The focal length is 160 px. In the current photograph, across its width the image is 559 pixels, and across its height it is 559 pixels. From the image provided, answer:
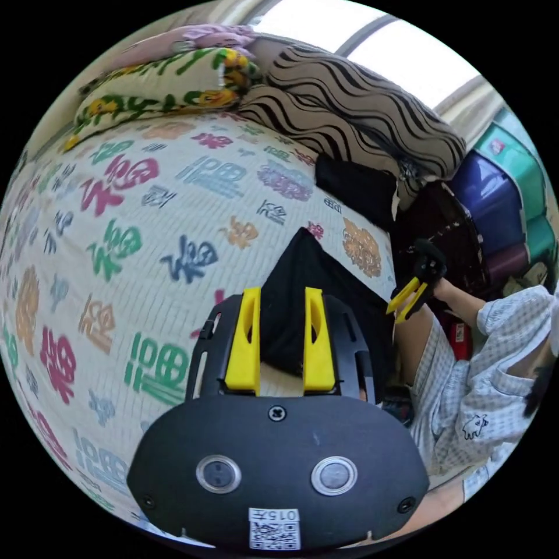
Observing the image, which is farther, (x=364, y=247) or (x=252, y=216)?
(x=364, y=247)

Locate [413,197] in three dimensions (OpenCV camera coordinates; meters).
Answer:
(0.662, -0.439, 0.586)

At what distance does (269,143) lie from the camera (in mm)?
445

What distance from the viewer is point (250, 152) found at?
37.7 centimetres

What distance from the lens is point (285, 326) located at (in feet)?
0.739

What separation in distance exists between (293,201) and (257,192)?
0.288 ft

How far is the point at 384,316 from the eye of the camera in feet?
1.133

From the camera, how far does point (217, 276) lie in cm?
22.9

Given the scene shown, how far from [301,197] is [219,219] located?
227 mm

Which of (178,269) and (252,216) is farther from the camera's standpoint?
(252,216)

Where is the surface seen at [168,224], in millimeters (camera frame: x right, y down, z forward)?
(-183, -99, 218)

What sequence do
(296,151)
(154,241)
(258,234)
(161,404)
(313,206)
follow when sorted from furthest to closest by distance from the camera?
1. (296,151)
2. (313,206)
3. (258,234)
4. (154,241)
5. (161,404)

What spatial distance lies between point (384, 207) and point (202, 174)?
0.621m

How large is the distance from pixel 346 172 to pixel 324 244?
1.277 feet

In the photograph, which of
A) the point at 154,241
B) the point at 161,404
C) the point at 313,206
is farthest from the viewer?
the point at 313,206

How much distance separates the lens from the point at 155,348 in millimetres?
165

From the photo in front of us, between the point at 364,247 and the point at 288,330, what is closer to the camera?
the point at 288,330

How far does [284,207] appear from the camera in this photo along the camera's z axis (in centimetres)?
33.8

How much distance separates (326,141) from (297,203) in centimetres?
46.3

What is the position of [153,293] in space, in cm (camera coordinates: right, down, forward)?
(-17.4, 1.0, 18.3)

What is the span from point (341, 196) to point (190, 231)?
0.459 meters

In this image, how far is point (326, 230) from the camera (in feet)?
1.219

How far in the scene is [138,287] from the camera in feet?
0.572
